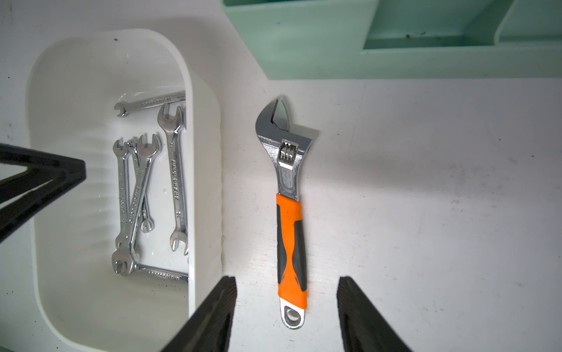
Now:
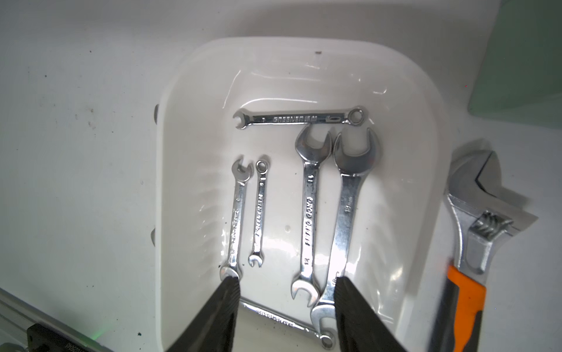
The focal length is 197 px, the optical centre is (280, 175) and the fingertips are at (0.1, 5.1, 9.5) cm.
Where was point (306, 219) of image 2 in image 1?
[173, 178]
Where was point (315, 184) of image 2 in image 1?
[175, 148]
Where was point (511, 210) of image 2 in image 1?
[295, 138]
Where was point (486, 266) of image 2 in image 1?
[294, 184]
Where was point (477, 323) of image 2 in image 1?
[298, 231]
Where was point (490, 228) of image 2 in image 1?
[289, 155]
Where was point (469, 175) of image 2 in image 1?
[266, 118]
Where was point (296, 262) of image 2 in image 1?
[173, 218]
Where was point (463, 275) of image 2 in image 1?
[281, 196]
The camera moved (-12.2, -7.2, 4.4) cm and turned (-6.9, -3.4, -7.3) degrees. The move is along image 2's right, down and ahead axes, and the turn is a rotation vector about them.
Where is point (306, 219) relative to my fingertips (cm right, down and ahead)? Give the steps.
In image 1: (173, 178)
Lens distortion: small
Without the rotation = (173, 178) rotated by (6.9, 3.4, 7.3) degrees = (189, 142)
Parallax in x = 189 - 306 = -117 px
Pixels from centre = 189 - 280 = -91 px
Depth = (focal length × move right - pixels from centre × move ahead) / parallax = (197 × (-12.2) - (-91) × 4.4) / (-117) = (-2403.4 - (-400.4)) / (-117) = -2003 / (-117) = 17.1 cm
Right of the camera ≈ 2.3 cm
Down from the camera ≈ 3.6 cm
From the fingertips = (right, down, depth) - fingertips = (2.3, 3.6, 17.1) - (0.1, 5.1, 9.5) = (2.2, -1.5, 7.6) cm
If I closed now, would that point be between the fingertips? no
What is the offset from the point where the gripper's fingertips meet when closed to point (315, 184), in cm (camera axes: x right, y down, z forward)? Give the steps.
In image 1: (175, 148)
Lens distortion: small
Without the rotation = (175, 148) rotated by (6.9, 3.4, 7.3) degrees = (193, 112)
Parallax in x = 193 - 315 = -122 px
Pixels from centre = 193 - 280 = -87 px
Depth = (focal length × move right - pixels from centre × move ahead) / parallax = (197 × (-12.2) - (-87) × 4.4) / (-122) = (-2403.4 - (-382.8)) / (-122) = -2020.6 / (-122) = 16.6 cm
Right of the camera = (x - centre x) × depth / focal length = (315 - 280) × 16.6 / 197 = 2.9 cm
Down from the camera = (y - centre y) × depth / focal length = (184 - 175) × 16.6 / 197 = 0.8 cm
From the fingertips = (right, down, depth) - fingertips = (2.9, 0.8, 16.6) - (0.1, 5.1, 9.5) = (2.8, -4.3, 7.1) cm
If I closed now, would that point be between the fingertips? no
